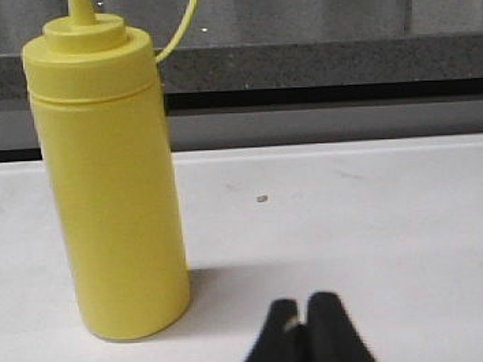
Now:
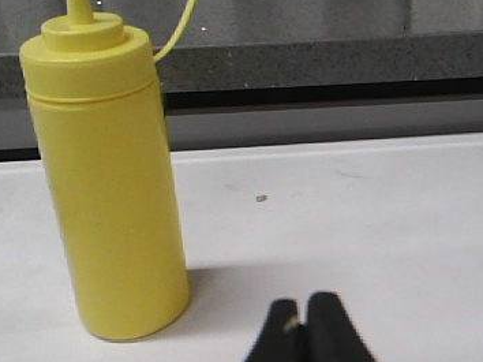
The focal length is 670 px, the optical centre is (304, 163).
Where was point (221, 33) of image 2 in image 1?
[222, 34]
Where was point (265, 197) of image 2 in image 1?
[266, 197]
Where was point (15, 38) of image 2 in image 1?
[17, 39]
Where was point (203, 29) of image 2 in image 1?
[204, 30]
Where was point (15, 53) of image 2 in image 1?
[17, 54]
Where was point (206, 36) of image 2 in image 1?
[207, 37]
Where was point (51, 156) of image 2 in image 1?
[52, 157]
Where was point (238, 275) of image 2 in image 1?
[239, 275]
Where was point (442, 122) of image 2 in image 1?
[443, 123]
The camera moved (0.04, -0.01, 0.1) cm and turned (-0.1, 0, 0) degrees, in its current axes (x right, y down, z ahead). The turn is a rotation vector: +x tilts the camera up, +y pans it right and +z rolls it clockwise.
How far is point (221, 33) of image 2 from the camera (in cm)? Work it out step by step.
Same point in image 1: (222, 34)
Lens distortion: small
With the camera's turn undone = (222, 34) rotated by (0.1, 0, 0) degrees = (222, 33)
Shift in x = 222 − 221 = 1 px, too small to triangulate
Depth ≈ 58.5 cm
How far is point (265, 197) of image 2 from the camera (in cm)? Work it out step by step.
Same point in image 1: (266, 197)
Lens distortion: small
With the camera's turn undone = (266, 197) rotated by (0.1, 0, 0) degrees = (266, 196)
Shift in x = 266 − 265 = 1 px, too small to triangulate
Depth ≈ 51.9 cm
